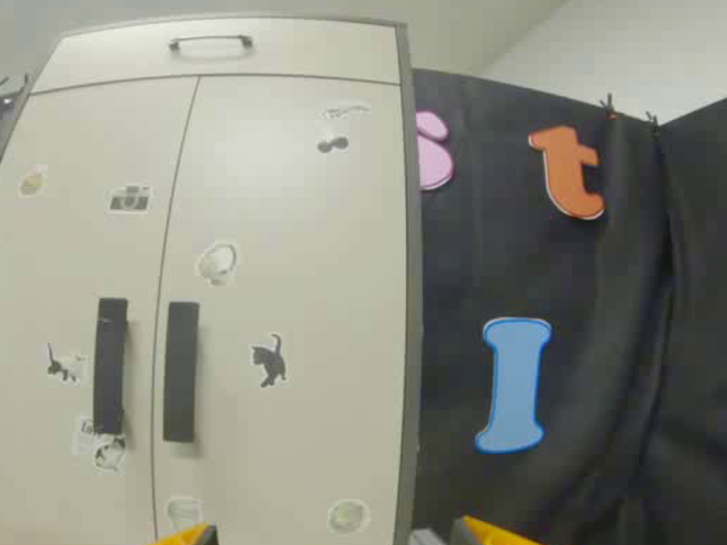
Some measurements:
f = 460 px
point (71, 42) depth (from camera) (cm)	49
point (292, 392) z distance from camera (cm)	42
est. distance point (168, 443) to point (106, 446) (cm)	7
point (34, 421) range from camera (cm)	36
